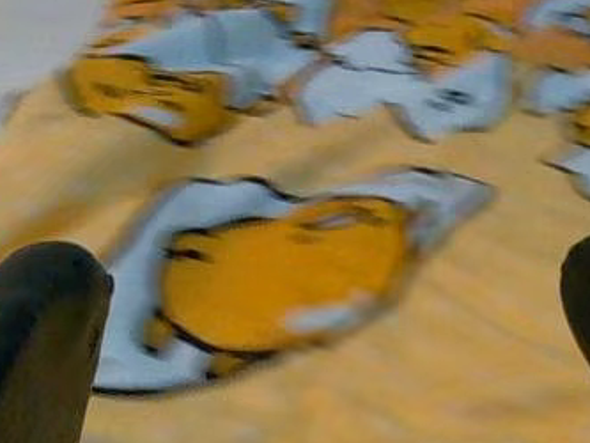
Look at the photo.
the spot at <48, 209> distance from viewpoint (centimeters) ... 36.7
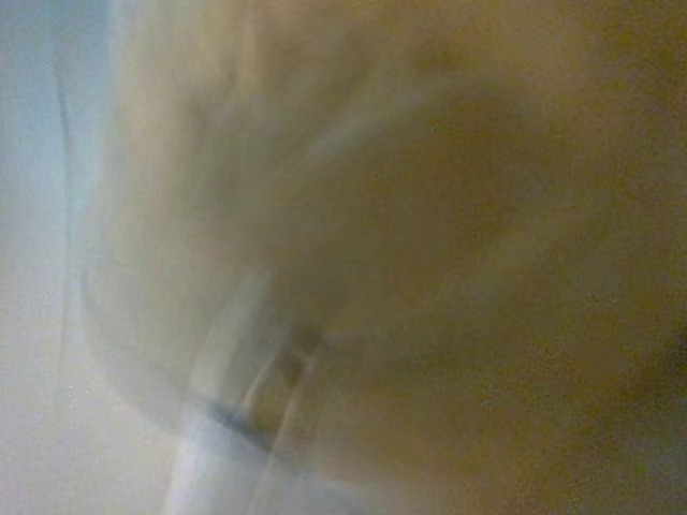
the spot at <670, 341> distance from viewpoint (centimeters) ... 11.5
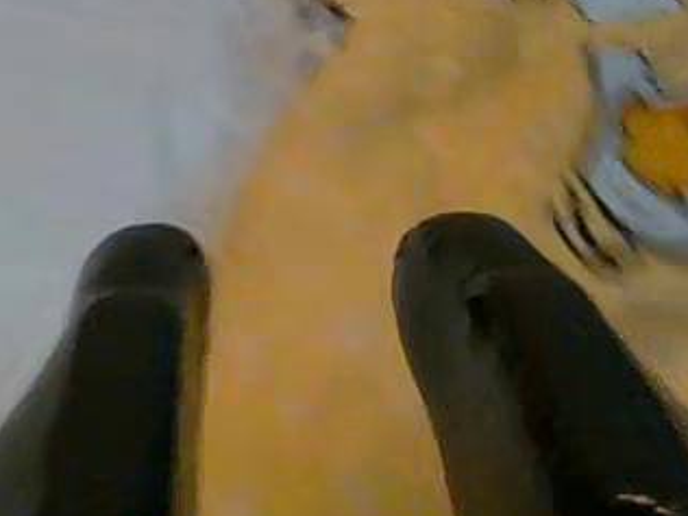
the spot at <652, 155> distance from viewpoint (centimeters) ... 44.3
